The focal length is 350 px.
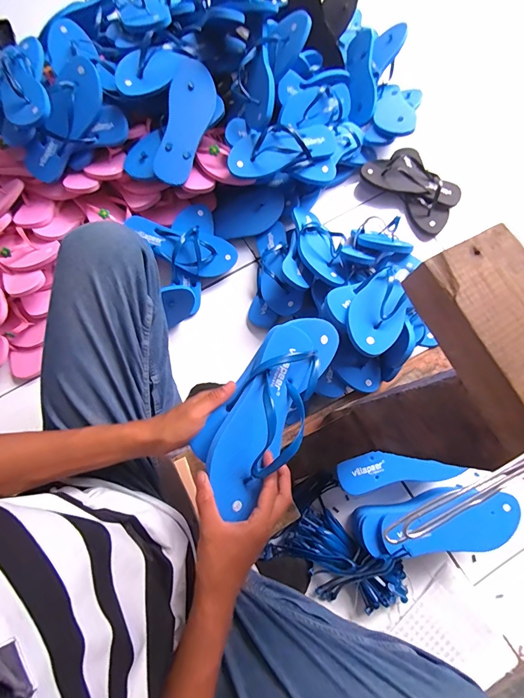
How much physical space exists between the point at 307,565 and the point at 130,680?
420 mm

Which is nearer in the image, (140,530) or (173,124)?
(140,530)

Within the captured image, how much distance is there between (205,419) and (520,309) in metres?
0.319

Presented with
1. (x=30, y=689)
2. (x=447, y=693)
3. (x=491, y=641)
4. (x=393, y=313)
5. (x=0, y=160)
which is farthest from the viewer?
(x=0, y=160)

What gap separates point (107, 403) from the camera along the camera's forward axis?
0.438 m

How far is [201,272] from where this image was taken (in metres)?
0.776

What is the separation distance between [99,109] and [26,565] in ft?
2.576

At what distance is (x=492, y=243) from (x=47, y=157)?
2.726 feet

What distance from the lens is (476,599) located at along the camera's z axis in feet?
2.110

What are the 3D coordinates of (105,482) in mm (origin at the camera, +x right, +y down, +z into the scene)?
(-196, 167, 439)

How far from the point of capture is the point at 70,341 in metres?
0.409

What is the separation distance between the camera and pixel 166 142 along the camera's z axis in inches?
27.27

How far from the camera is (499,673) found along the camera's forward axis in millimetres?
611

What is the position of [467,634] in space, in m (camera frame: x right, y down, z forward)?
(0.365, 0.505, 0.623)

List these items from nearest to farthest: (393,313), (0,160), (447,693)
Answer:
1. (447,693)
2. (393,313)
3. (0,160)

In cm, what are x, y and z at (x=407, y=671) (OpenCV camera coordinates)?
(15.5, 34.4, 37.5)

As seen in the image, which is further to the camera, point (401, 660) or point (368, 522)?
point (368, 522)

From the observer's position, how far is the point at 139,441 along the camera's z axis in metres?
0.395

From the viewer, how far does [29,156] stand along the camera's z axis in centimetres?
71.4

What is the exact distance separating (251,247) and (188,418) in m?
0.539

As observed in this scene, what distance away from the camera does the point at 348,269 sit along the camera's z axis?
2.278 feet

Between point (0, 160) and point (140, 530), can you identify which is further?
point (0, 160)

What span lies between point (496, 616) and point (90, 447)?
76.2 cm
